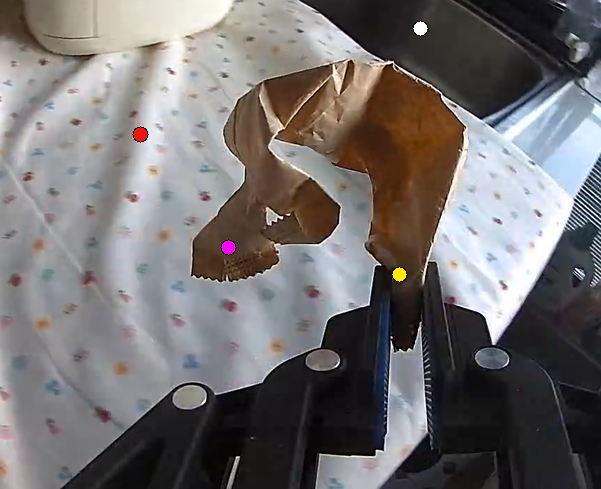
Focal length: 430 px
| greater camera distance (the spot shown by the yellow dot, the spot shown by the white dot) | The spot shown by the white dot |
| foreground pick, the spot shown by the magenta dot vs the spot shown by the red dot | The spot shown by the magenta dot |
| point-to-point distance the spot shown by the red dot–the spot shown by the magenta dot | 7 in |
